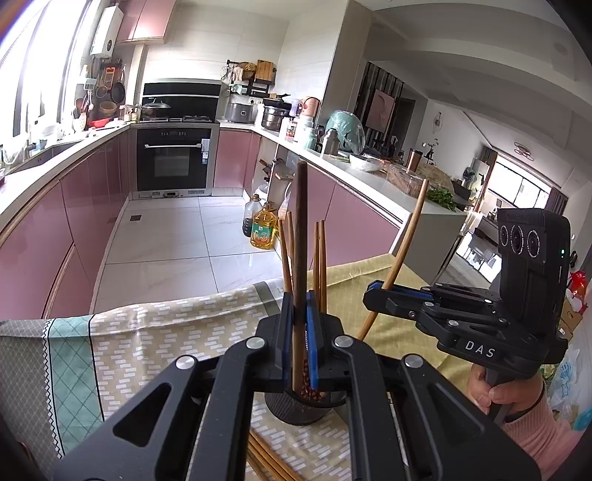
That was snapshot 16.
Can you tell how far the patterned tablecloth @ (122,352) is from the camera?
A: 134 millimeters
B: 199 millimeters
B
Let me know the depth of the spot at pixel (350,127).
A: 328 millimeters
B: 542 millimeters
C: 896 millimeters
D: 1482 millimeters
D
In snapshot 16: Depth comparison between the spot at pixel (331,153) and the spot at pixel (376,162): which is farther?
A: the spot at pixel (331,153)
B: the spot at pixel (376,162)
A
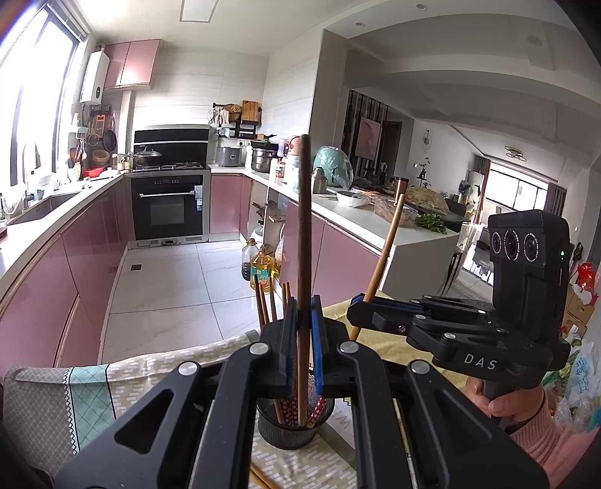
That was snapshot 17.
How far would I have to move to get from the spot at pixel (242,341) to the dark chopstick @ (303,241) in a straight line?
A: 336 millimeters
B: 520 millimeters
A
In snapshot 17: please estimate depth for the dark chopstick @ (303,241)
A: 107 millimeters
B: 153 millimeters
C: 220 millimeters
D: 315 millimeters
A
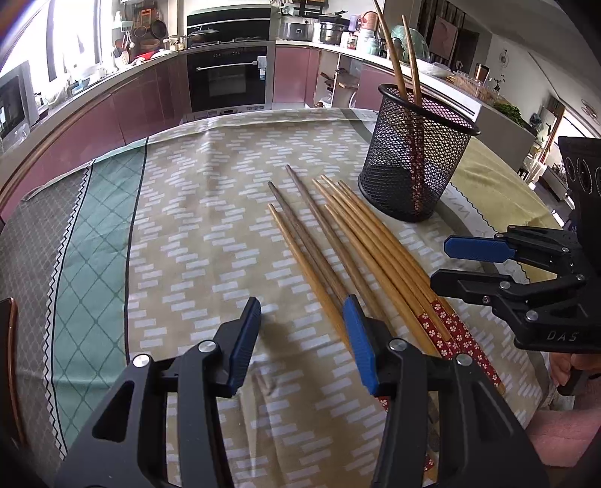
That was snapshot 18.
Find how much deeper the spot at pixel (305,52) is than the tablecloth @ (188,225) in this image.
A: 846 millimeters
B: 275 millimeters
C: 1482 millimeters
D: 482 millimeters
C
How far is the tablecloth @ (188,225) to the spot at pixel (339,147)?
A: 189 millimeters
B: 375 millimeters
A
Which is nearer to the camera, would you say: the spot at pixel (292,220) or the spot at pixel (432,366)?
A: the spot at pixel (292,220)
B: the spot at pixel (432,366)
B
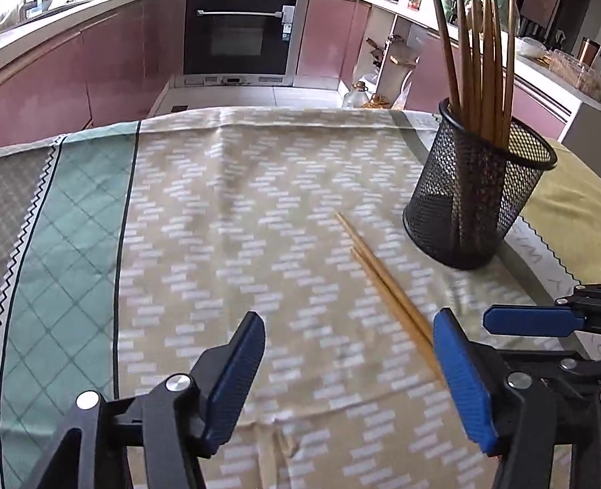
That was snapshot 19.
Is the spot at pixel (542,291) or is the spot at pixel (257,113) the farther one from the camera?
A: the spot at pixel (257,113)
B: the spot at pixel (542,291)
A
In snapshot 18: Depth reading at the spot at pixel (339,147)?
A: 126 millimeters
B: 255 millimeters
B
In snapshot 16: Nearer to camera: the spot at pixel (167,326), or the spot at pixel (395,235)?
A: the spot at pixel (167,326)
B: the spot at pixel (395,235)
A
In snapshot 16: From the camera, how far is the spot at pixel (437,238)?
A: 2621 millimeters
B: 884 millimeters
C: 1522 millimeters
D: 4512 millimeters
B
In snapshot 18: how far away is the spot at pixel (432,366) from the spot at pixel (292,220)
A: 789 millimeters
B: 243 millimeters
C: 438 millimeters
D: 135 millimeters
D
